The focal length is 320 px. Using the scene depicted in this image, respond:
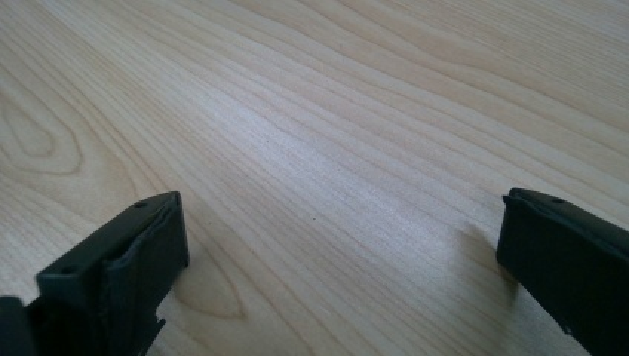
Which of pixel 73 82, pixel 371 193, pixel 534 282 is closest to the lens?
pixel 534 282

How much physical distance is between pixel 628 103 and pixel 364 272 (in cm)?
12.1

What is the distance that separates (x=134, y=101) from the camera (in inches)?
4.88

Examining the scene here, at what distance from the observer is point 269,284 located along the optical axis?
94 mm

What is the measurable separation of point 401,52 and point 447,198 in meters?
0.067

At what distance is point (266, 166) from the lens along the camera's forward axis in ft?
0.364

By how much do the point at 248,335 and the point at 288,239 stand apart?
2.9 centimetres

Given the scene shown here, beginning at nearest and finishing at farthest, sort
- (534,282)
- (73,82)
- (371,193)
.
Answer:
(534,282) → (371,193) → (73,82)

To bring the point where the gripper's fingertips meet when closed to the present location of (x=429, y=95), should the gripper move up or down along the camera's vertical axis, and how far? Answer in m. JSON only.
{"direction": "up", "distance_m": 0.038}

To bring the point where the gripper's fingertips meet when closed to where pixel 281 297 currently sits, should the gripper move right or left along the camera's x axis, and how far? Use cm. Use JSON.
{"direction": "left", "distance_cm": 1.8}

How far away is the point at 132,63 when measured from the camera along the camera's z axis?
0.437 ft

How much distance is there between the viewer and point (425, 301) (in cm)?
9.1

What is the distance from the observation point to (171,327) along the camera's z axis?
0.089 m

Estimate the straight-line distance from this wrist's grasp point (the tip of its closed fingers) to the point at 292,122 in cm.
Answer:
3.2

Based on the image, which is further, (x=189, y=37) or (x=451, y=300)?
(x=189, y=37)

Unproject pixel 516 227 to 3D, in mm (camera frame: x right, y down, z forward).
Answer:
(49, 12, 77)

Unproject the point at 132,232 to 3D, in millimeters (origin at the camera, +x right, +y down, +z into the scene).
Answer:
(-36, 11, 63)

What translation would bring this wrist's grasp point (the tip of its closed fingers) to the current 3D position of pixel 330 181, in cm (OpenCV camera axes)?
(-0.3, -0.5, -0.4)

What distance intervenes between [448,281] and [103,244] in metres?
0.087

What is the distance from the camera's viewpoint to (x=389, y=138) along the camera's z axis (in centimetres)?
11.5

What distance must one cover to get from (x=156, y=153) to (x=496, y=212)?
0.116m

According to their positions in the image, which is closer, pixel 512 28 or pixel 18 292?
pixel 18 292

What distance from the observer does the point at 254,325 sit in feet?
0.293

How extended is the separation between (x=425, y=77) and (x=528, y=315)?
3.50 inches

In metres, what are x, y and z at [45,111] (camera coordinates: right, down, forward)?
(-0.102, -0.025, 0.122)

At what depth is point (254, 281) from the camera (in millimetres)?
94

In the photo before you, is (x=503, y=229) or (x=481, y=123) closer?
(x=503, y=229)
